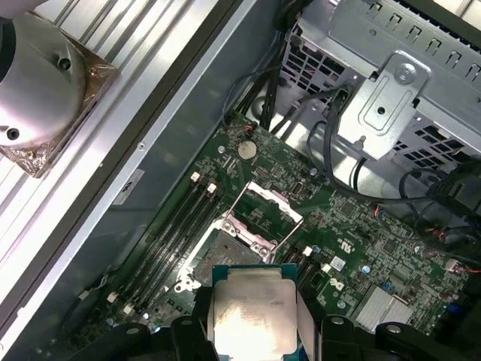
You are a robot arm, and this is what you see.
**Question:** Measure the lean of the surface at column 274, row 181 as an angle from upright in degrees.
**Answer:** 87

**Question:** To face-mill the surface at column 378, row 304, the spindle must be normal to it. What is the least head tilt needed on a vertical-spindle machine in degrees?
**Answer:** 6

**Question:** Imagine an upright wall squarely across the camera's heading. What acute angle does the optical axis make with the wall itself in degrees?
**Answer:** 6

